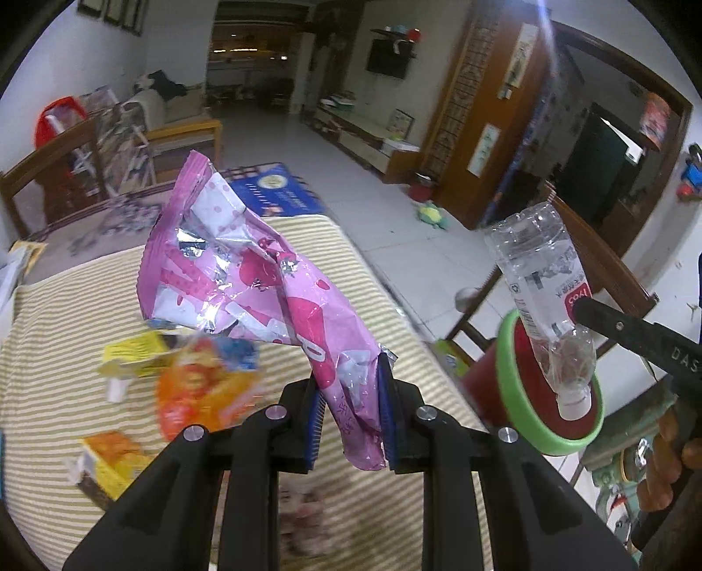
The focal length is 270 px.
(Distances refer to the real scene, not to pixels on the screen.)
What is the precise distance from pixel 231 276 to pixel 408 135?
2940 mm

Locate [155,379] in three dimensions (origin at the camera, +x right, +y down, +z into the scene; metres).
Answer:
(-0.215, 0.091, 0.229)

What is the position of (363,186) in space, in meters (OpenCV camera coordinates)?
(0.116, -0.989, 2.297)

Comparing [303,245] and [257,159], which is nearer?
[303,245]

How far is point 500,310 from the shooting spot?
161.1 centimetres

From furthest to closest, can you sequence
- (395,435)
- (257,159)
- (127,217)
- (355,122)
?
(355,122) > (257,159) > (127,217) > (395,435)

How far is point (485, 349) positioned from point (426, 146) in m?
2.223

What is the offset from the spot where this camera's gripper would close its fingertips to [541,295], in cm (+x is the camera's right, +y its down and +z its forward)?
(12.1, -3.5, 1.1)

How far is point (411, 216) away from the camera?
2106 millimetres

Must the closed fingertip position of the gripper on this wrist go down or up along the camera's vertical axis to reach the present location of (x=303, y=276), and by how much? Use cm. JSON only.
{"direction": "up", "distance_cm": 4.2}

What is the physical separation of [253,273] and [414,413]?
0.075 meters

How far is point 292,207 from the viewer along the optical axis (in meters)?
0.476

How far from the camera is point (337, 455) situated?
231 mm

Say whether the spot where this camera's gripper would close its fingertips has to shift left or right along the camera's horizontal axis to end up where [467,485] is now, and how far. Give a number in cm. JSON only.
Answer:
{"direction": "right", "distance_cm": 2.7}

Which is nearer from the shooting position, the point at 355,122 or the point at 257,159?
the point at 257,159

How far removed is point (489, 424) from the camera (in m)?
0.281

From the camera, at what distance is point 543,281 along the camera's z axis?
0.138m

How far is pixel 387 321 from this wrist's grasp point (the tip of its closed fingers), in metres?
0.230

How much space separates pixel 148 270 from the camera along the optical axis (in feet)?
0.292

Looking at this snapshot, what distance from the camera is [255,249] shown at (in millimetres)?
95

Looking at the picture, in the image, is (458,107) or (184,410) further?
(458,107)

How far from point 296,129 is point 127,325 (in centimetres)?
378.8

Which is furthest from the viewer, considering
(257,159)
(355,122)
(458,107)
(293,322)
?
(355,122)

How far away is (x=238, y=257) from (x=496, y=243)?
14.5 cm

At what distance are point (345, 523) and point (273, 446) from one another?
205mm

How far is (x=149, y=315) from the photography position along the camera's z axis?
0.092 m

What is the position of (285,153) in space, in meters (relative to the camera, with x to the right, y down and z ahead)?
(-0.685, -1.494, 2.503)
